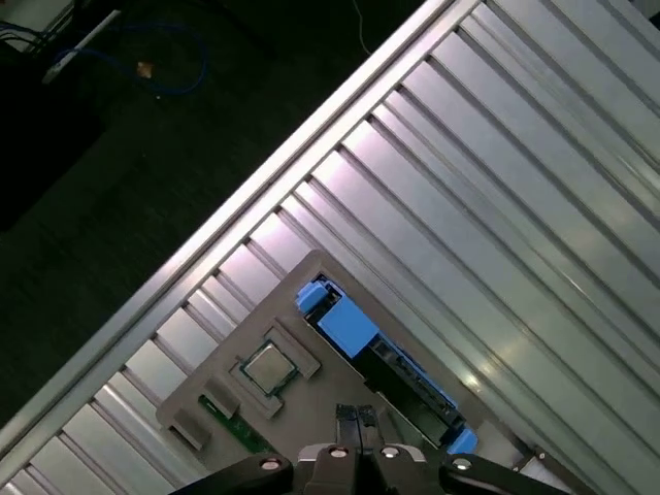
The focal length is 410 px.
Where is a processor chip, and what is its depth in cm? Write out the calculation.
Location: (269, 368)
Edges: (255, 354), (285, 384)
Size in pixels = sqrt((285 - 255)**2 + (384 - 354)**2) = 42 px
Actual size ~ 3.6 cm
Depth = focal length * actual size / size in pixels = 410 * 3.6 / 42 = 35.1 cm
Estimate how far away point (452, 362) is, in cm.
37.0
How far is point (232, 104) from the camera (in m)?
1.177
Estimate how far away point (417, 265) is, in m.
0.372
